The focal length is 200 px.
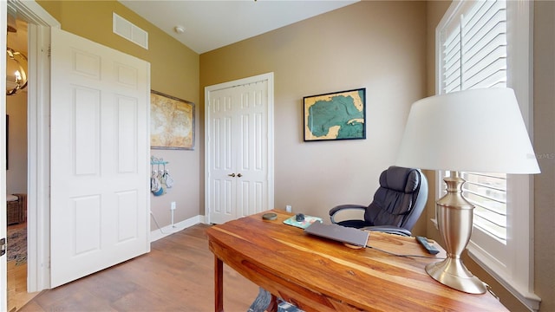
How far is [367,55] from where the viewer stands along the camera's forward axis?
231 centimetres

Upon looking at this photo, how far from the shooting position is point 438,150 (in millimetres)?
626

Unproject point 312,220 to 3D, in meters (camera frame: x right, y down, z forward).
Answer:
(0.24, 0.44, 1.33)

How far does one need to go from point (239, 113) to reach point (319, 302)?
2779 mm

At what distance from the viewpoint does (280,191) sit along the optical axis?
2.81m

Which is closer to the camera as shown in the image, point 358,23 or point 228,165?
point 358,23

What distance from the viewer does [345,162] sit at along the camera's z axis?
242 cm

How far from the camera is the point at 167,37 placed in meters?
2.92

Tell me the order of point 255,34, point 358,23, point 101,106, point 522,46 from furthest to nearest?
point 255,34 > point 358,23 > point 101,106 > point 522,46

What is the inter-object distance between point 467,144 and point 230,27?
3.09 m

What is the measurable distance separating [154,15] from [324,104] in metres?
2.48

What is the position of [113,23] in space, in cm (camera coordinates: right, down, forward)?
(-192, -155, 229)

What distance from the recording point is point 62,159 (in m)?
1.72

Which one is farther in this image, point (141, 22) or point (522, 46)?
point (141, 22)

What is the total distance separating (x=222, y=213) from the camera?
325 cm

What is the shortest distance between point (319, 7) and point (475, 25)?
1.68m

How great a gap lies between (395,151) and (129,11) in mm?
3627

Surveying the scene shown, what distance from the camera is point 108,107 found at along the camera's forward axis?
2010mm

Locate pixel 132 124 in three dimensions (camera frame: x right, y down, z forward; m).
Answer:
(-1.63, -0.35, 2.19)

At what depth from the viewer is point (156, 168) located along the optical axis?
107 inches

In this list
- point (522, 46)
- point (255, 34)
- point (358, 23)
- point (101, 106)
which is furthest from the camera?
point (255, 34)

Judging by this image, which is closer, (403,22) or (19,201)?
(403,22)

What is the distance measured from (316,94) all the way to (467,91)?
206 cm
